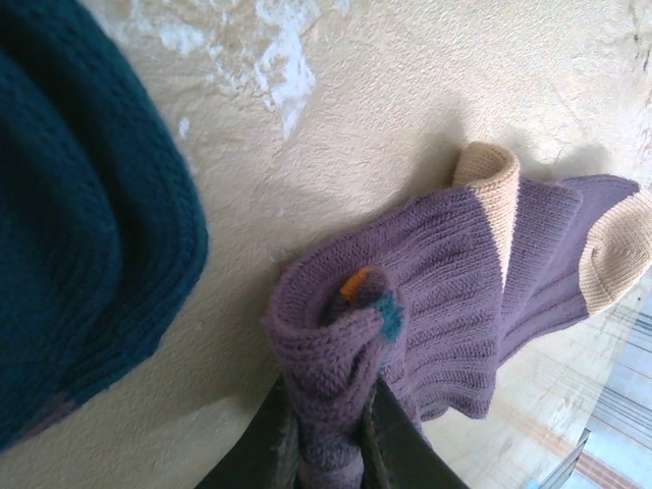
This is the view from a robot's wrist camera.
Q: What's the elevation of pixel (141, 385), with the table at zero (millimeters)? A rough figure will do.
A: 0 mm
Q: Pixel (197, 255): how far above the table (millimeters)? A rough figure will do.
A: 18 mm
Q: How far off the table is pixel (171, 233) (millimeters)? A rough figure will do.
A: 16 mm
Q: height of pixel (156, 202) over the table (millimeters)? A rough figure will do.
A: 15 mm
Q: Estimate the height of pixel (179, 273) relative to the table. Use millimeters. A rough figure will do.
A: 16 mm
